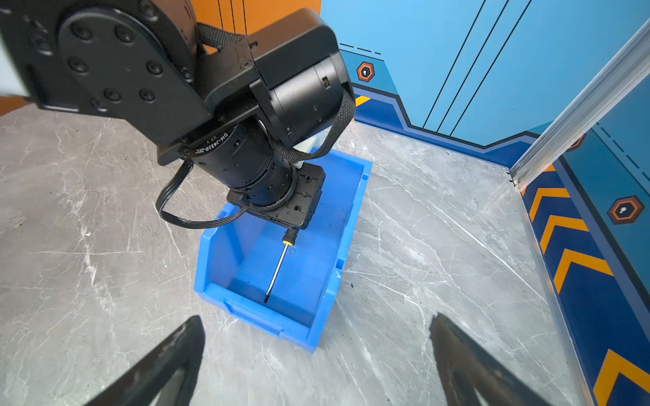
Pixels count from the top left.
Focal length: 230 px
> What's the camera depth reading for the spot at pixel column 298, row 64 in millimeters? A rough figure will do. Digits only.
132
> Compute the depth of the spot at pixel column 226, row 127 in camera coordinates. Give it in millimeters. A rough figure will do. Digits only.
143
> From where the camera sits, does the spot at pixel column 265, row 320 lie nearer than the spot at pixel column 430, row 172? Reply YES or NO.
YES
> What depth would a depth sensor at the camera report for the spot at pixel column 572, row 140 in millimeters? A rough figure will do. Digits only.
482
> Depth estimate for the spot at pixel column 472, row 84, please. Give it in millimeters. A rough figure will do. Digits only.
516
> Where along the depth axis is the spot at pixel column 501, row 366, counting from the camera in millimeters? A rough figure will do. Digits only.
65
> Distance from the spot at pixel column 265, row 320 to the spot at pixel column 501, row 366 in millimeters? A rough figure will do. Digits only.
223
